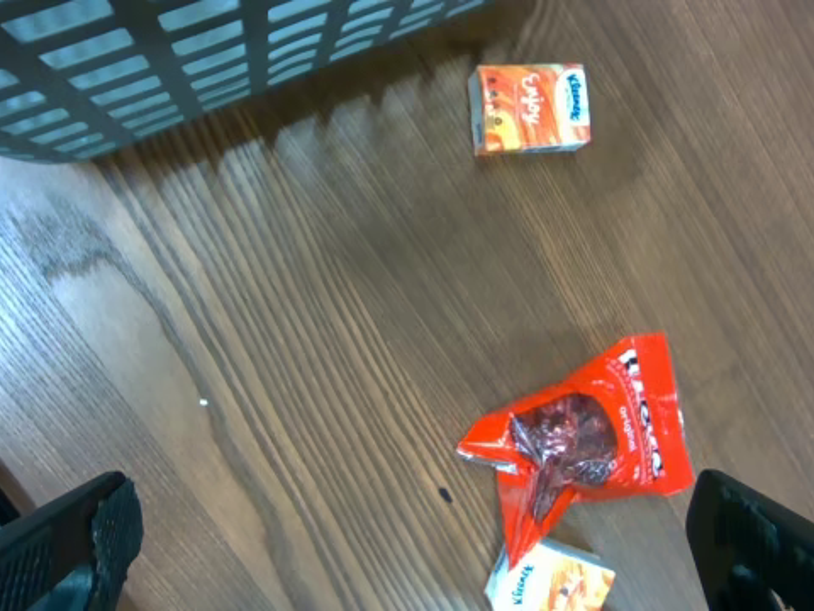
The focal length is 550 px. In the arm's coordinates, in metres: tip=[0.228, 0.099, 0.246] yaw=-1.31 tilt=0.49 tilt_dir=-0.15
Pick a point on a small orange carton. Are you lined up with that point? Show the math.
Small orange carton: at (528, 99)
Spot straight below the gripper: (324, 357)
Error right in the image: about 0.124 m
Error up in the image: about 0.165 m
Image right, in the arm's axes = (cos(yaw), sin(yaw)) = (cos(-1.31), sin(-1.31)) = (0.258, -0.966)
Image up, in the arm's axes = (-sin(yaw), cos(yaw)) = (0.966, 0.258)
Move = error right * image right + error up * image up = 0.124 * (0.258, -0.966) + 0.165 * (0.966, 0.258) = (0.191, -0.077) m
Goal = tip + move = (0.228, 0.099) + (0.191, -0.077) = (0.419, 0.022) m
Length of the move = sqrt(0.191^2 + (-0.077)^2) = 0.206 m
Lined up (within 0.02 m)? 0.206 >= 0.02, so no
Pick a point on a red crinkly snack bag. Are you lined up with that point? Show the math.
Red crinkly snack bag: at (585, 442)
Spot straight below the gripper: (324, 357)
Error right in the image: about 0.159 m
Error up in the image: about -0.051 m
Image right, in the arm's axes = (cos(yaw), sin(yaw)) = (cos(-1.31), sin(-1.31)) = (0.258, -0.966)
Image up, in the arm's axes = (-sin(yaw), cos(yaw)) = (0.966, 0.258)
Move = error right * image right + error up * image up = 0.159 * (0.258, -0.966) + (-0.051) * (0.966, 0.258) = (-0.008, -0.167) m
Goal = tip + move = (0.228, 0.099) + (-0.008, -0.167) = (0.220, -0.068) m
Length of the move = sqrt((-0.008)^2 + (-0.167)^2) = 0.167 m
Lined up (within 0.02 m)? 0.167 >= 0.02, so no
